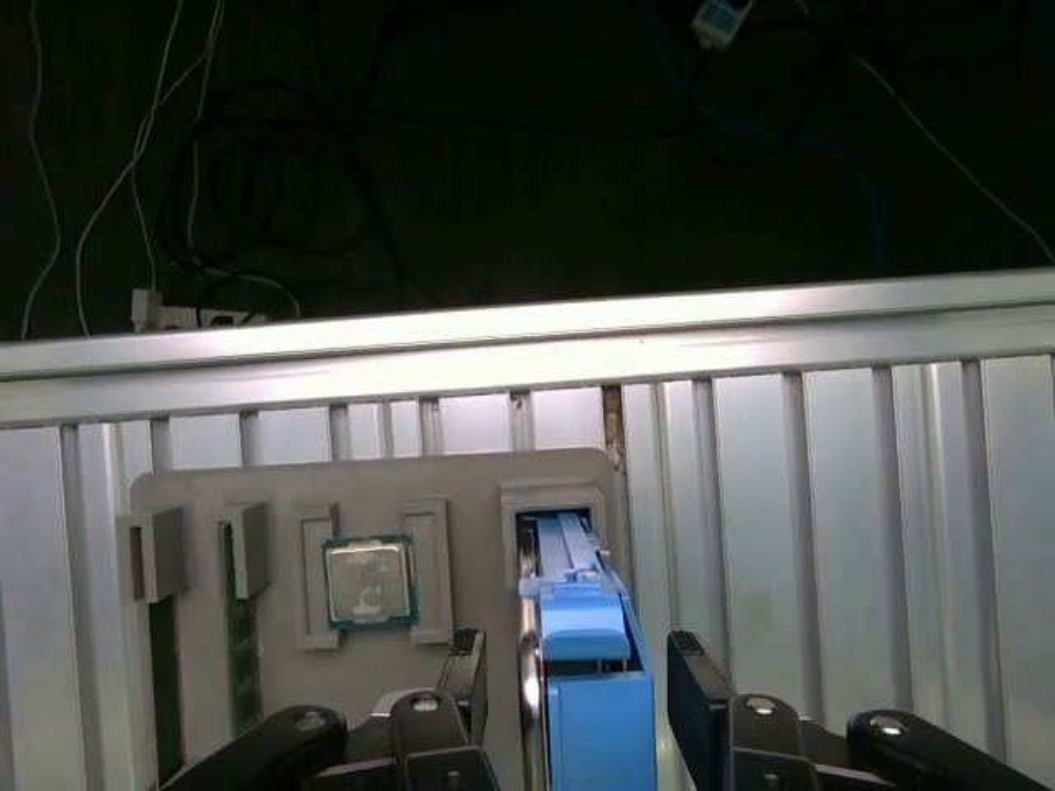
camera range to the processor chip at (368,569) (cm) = 26.5
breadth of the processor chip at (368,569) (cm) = 3.5
